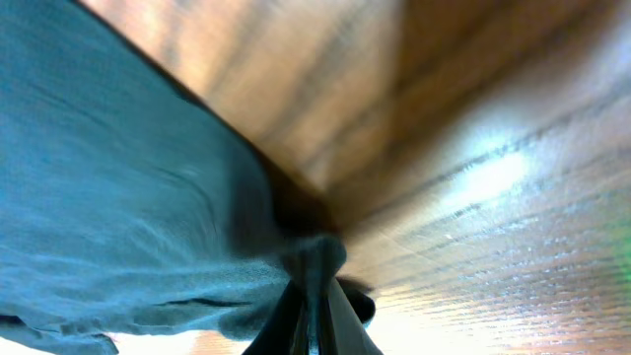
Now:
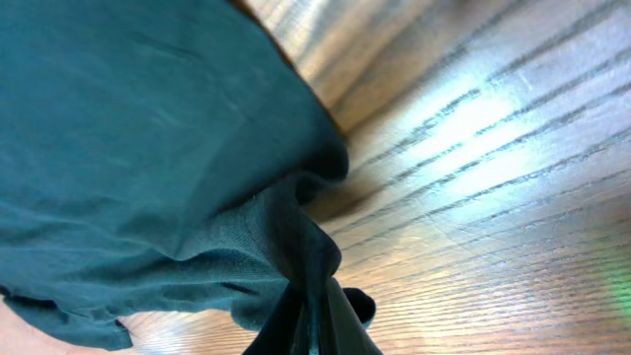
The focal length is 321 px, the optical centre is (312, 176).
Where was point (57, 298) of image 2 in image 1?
[22, 315]
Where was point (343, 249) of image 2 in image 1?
hidden
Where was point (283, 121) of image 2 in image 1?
[117, 96]
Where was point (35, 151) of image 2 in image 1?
out of view
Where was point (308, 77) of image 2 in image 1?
[108, 13]
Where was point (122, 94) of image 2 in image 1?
out of view
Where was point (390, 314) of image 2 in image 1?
hidden
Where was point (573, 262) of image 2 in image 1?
[585, 271]
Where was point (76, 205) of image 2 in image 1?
out of view
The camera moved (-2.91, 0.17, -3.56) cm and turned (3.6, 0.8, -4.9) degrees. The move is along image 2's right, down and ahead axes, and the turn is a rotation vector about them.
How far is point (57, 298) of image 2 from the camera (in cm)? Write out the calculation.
Same point in image 1: (22, 315)
Lens distortion: small
Corrected for the turn = (22, 315) rotated by (-3.6, -0.8, 4.9) degrees = (-7, 315)
Parallax in x = -7 - 57 = -64 px
Pixels from centre = -7 - 312 = -319 px
Depth = (focal length * move right - pixels from centre * move ahead) / parallax = (321 * (-2.91) - (-319) * (-3.56)) / (-64) = (-934.11 - 1135.64) / (-64) = -2069.75 / (-64) = 32.3 cm
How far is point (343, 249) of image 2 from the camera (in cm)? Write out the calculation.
Same point in image 1: hidden, so can't triangulate
Depth: about 13.8 cm
